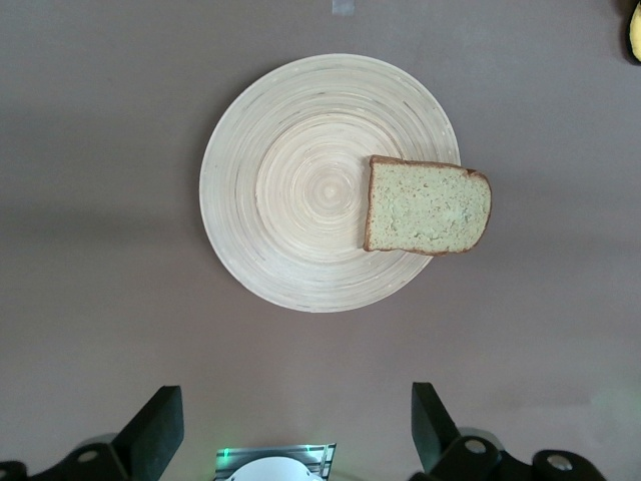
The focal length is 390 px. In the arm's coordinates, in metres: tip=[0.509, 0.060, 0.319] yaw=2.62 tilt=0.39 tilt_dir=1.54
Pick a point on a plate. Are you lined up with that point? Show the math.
Plate: pixel (285, 170)
Where the gripper would land: (261, 187)
Error right in the picture ≈ 0.030 m
Error up in the picture ≈ 0.015 m
Picture right, in the arm's axes = (cos(yaw), sin(yaw)) = (cos(2.62), sin(2.62)) = (-0.867, 0.498)
Picture up, in the arm's axes = (-sin(yaw), cos(yaw)) = (-0.498, -0.867)
Move = error right · picture right + error up · picture up = 0.030 · (-0.867, 0.498) + 0.015 · (-0.498, -0.867) = (-0.033, 0.002) m
Target = tip + move = (0.509, 0.060) + (-0.033, 0.002) = (0.476, 0.062) m
Distance to move = √((-0.033)² + 0.002²) = 0.033 m
Lined up (within 0.02 m)? 0.033 ≥ 0.02, so no
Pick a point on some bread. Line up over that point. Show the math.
Bread: pixel (431, 207)
Where the gripper would land: (261, 187)
Error right in the picture ≈ 0.193 m
Error up in the picture ≈ -0.029 m
Picture right, in the arm's axes = (cos(yaw), sin(yaw)) = (cos(2.62), sin(2.62)) = (-0.867, 0.498)
Picture up, in the arm's axes = (-sin(yaw), cos(yaw)) = (-0.498, -0.867)
Move = error right · picture right + error up · picture up = 0.193 · (-0.867, 0.498) + (-0.029) · (-0.498, -0.867) = (-0.153, 0.121) m
Target = tip + move = (0.509, 0.060) + (-0.153, 0.121) = (0.356, 0.181) m
Distance to move = √((-0.153)² + 0.121²) = 0.195 m
Lined up to begin with (within 0.02 m)? 0.195 ≥ 0.02, so no
